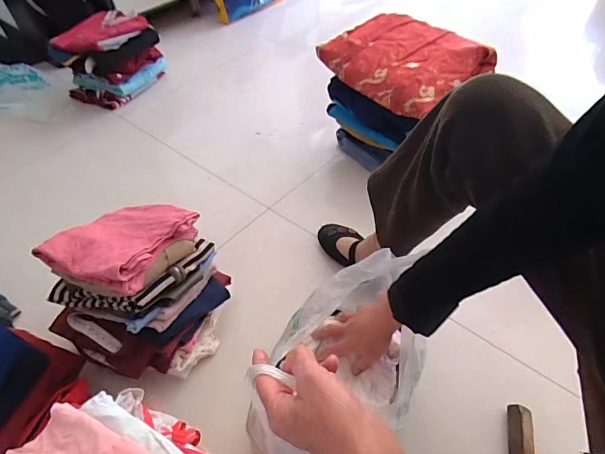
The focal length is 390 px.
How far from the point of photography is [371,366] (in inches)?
22.88

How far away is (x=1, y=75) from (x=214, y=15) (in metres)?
1.16

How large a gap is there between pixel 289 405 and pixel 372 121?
0.82m

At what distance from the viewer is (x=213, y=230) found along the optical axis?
933mm

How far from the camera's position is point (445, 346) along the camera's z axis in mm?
736

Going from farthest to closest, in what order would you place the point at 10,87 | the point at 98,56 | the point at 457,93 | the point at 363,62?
the point at 10,87 → the point at 98,56 → the point at 363,62 → the point at 457,93

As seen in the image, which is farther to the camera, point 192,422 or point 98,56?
point 98,56

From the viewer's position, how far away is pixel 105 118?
4.869ft

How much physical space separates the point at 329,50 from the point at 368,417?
924 millimetres

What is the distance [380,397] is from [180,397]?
37.0 cm

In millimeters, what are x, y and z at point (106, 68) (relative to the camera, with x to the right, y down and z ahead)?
(-713, -575, 1432)

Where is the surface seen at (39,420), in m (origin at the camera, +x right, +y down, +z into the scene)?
(-0.416, 0.306, 0.622)

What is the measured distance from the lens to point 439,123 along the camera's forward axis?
1.705 ft

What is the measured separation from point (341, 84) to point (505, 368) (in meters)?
0.73

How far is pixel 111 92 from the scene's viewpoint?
147.4cm

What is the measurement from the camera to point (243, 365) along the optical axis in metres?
0.75

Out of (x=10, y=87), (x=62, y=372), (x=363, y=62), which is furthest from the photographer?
(x=10, y=87)

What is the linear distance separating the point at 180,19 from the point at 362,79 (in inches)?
65.07

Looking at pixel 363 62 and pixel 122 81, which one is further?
pixel 122 81

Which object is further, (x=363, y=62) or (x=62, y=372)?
(x=363, y=62)

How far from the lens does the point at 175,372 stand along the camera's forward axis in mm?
731

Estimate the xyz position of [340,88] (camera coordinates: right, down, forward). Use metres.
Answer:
(0.098, -0.360, 1.019)

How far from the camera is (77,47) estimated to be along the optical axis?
4.556ft
